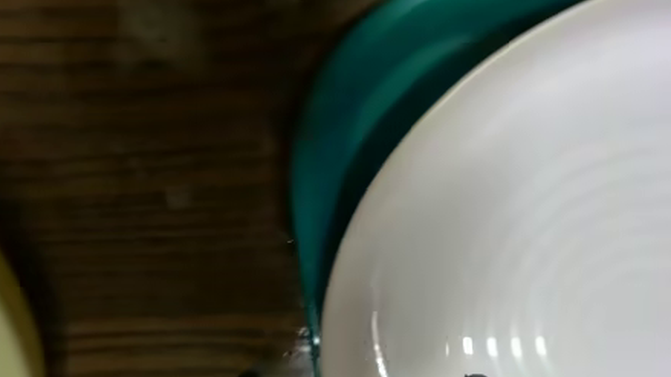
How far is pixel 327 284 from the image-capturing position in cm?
14.4

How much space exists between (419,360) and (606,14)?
109 millimetres

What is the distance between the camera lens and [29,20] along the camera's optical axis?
131mm

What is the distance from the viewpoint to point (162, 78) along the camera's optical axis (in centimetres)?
13.3

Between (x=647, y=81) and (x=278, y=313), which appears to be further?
(x=278, y=313)

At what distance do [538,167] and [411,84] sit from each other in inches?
1.61

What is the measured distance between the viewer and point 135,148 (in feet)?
0.46

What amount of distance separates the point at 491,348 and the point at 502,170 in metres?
0.06

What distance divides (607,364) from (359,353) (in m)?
0.08

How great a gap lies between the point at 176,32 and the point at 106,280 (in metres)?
0.08

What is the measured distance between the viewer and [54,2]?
129 mm

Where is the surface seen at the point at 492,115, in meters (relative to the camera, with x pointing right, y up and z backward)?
(0.041, 0.019, -0.127)

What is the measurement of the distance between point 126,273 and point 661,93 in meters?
0.16

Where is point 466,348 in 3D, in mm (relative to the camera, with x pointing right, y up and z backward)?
(41, -50, -149)

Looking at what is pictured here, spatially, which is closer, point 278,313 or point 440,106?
point 440,106

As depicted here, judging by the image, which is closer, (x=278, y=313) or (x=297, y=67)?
(x=297, y=67)

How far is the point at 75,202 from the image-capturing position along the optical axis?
0.474 feet

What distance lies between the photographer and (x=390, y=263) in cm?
14.1

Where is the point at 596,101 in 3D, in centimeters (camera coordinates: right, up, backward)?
(6.8, 2.3, -12.6)

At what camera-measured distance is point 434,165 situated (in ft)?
0.43

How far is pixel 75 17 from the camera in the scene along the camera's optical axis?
0.13 meters
